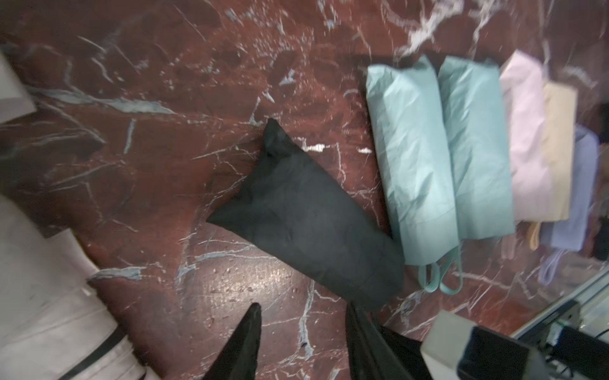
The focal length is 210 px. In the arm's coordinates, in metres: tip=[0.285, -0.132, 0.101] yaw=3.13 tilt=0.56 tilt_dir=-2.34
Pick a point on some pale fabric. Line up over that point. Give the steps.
Pale fabric: pixel (521, 78)
Going straight down, the gripper lands at: (262, 247)
Gap right in the image ≈ 0.268 m
Gap up in the image ≈ 0.149 m
Image right, in the arm's axes = (cos(yaw), sin(yaw)) = (cos(3.13), sin(3.13)) = (-1.000, 0.012)
Image up, in the arm's axes = (-sin(yaw), cos(yaw)) = (-0.012, -1.000)
Move = gap right * image right + gap up * image up = 0.268 * (-1.000, 0.012) + 0.149 * (-0.012, -1.000) = (-0.270, -0.146) m
New position = tip + move = (0.285, -0.132) + (-0.270, -0.146) = (0.015, -0.278) m
Distance to move = sqrt((-0.270)^2 + (-0.146)^2) = 0.307 m
Lined up already (within 0.02 m)? 0.307 >= 0.02, so no
